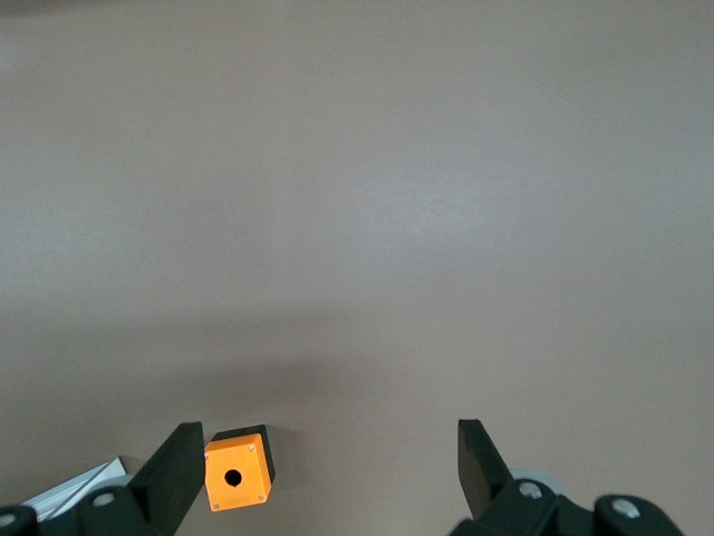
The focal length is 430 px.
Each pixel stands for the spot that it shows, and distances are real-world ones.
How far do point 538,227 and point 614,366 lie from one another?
0.742 ft

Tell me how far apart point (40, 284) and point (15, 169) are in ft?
0.521

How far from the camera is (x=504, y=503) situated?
0.101 metres

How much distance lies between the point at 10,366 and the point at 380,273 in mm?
531

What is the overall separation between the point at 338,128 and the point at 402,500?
1.734ft

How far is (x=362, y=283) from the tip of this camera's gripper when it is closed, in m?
0.433

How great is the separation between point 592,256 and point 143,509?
621mm

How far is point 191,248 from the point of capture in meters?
0.589

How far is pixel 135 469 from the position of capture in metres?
0.605

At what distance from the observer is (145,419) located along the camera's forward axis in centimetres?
60.2

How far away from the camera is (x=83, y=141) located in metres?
0.578

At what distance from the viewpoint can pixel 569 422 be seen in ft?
1.996

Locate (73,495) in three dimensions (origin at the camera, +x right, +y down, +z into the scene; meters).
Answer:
(-0.344, 0.271, 0.513)

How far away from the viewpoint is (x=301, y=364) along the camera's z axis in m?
0.600

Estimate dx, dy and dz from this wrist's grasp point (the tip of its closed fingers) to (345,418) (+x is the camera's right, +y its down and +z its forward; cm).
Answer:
(-0.9, 14.9, 44.2)

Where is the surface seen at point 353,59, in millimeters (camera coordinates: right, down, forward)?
(-9, -281, 576)

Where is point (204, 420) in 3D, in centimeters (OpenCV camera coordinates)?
(-21.8, 21.2, 60.3)

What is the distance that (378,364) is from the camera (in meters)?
0.601

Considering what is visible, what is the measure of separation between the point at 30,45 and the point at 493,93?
62.1 centimetres

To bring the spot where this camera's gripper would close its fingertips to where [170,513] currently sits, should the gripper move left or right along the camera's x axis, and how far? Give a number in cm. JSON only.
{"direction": "left", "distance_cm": 4.4}

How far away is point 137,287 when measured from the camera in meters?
0.592

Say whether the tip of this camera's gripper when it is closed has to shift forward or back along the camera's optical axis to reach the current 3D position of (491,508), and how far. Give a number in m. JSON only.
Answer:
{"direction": "back", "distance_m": 0.063}
